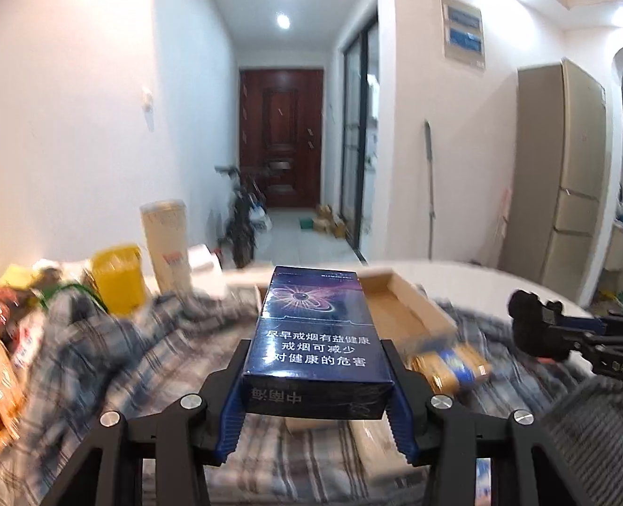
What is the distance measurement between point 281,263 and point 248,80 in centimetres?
288.3

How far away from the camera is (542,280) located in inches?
55.06

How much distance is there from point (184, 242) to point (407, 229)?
1.453 meters

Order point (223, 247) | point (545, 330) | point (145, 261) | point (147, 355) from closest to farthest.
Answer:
point (545, 330)
point (147, 355)
point (145, 261)
point (223, 247)

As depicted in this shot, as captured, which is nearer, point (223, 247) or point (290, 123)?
point (223, 247)

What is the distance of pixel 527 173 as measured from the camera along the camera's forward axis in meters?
1.476

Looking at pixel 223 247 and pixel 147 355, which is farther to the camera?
pixel 223 247

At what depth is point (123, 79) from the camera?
32.49 inches

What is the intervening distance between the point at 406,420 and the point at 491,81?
2113 mm

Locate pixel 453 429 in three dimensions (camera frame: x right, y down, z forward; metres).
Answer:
(0.036, 0.044, 0.057)

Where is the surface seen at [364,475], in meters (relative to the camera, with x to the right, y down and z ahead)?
(0.046, 0.194, 0.195)

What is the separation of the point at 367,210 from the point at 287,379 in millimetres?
2826

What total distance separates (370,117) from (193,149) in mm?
1559

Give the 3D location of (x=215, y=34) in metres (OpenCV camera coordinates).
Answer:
(-0.899, -2.069, 2.029)

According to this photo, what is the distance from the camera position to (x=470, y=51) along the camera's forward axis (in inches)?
50.98

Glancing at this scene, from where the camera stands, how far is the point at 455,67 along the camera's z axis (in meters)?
1.343

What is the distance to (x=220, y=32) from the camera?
7.204 ft

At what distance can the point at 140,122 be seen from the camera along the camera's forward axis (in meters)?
1.052

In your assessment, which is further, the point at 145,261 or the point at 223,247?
the point at 223,247

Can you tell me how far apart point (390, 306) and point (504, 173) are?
178.5 centimetres

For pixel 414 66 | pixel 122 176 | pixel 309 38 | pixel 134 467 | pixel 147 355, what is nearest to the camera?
pixel 134 467

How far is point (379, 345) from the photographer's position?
0.332 ft

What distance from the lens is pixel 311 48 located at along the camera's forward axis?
334.0cm
